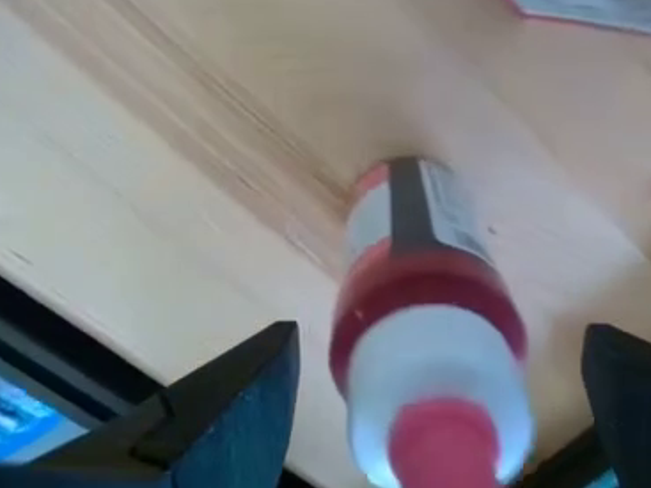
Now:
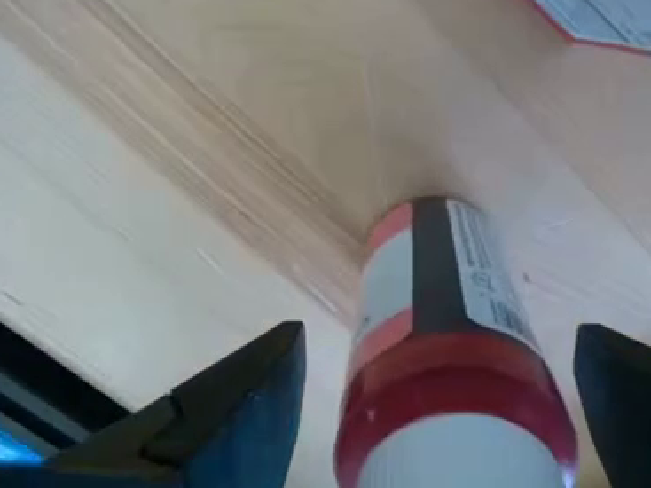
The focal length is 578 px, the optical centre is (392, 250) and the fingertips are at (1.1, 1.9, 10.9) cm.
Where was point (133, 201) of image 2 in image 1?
[137, 166]
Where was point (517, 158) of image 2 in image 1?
[480, 122]
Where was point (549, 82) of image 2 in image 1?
[505, 54]
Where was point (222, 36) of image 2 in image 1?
[216, 16]
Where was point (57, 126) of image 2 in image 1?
[65, 97]
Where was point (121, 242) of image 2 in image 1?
[125, 204]
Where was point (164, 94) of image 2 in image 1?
[164, 67]
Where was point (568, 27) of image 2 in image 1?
[521, 3]
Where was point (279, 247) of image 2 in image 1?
[270, 207]
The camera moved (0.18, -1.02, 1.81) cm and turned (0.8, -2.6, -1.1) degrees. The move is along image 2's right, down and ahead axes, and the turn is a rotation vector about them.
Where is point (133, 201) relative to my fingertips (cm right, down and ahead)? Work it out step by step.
Same point in image 1: (137, 166)
Lens distortion: small
Corrected for the turn = (137, 166) rotated by (-0.8, 2.6, 1.1) degrees = (170, 171)
Disparity in x = 170 − 133 = 37 px
Pixels from centre = 170 − 392 = -222 px
Depth = (focal length × move right − pixels from centre × move ahead) ÷ disparity = (578 × 0.18 − (-222) × 1.81) ÷ 37 = (104.04 − (-401.82)) ÷ 37 = 505.86 ÷ 37 = 13.7 cm
Right of the camera = (x − centre x) × depth ÷ focal length = (133 − 392) × 13.7 ÷ 578 = -6.1 cm
Down from the camera = (y − centre y) × depth ÷ focal length = (201 − 250) × 13.7 ÷ 578 = -1.2 cm
Offset = (right, down, depth) − fingertips = (-6.1, -1.2, 13.7) − (1.1, 1.9, 10.9) = (-7.2, -3.1, 2.8) cm
Between the fingers? no
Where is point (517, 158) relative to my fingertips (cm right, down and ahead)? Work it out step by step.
Same point in image 1: (480, 122)
Lens distortion: small
Corrected for the turn = (480, 122) rotated by (-0.8, 2.6, 1.1) degrees = (509, 131)
Disparity in y = 131 − 158 = -27 px
Pixels from centre = 131 − 250 = -119 px
Depth = (focal length × move down − pixels from centre × move ahead) ÷ disparity = (578 × (-1.02) − (-119) × 1.81) ÷ (-27) = (-589.56 − (-215.39)) ÷ (-27) = -374.17 ÷ (-27) = 13.9 cm
Right of the camera = (x − centre x) × depth ÷ focal length = (517 − 392) × 13.9 ÷ 578 = 3.0 cm
Down from the camera = (y − centre y) × depth ÷ focal length = (158 − 250) × 13.9 ÷ 578 = -2.2 cm
Offset = (right, down, depth) − fingertips = (3.0, -2.2, 13.9) − (1.1, 1.9, 10.9) = (1.9, -4.1, 3.0) cm
Between the fingers? no
